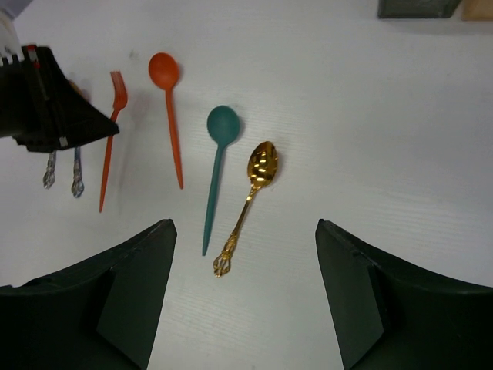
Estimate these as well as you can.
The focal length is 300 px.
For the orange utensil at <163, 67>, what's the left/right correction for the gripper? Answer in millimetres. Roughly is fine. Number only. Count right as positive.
-104

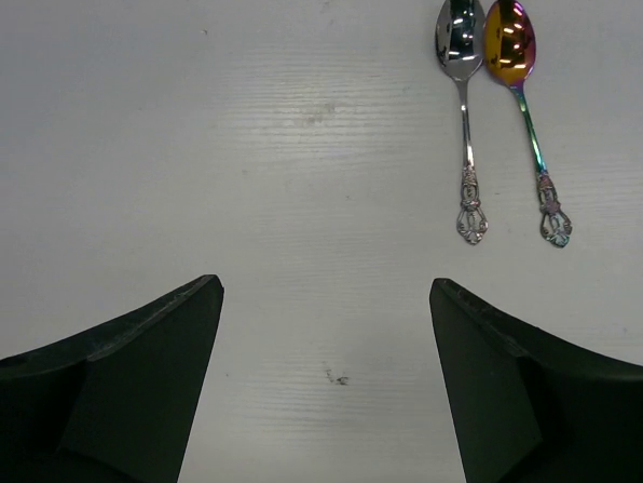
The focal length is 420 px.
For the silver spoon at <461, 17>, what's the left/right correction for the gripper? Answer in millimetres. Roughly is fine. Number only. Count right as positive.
+80

